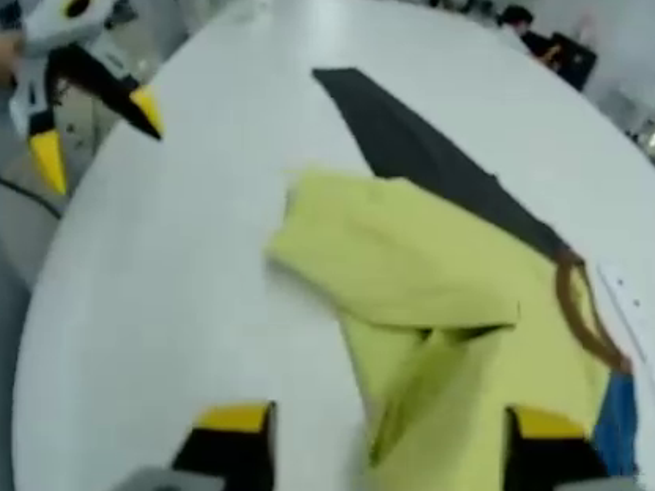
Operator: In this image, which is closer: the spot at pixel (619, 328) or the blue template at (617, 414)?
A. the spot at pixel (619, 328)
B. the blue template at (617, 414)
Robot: B.
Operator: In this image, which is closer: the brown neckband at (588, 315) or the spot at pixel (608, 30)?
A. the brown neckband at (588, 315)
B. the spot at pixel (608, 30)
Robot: A.
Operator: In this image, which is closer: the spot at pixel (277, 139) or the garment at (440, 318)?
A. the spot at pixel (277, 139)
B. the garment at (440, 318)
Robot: B.
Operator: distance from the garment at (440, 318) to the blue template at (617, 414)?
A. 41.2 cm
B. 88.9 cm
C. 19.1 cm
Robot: C.
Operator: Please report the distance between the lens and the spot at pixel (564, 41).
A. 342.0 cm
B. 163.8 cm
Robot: B.
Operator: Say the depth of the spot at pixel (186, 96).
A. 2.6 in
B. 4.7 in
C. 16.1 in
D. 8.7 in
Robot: C.
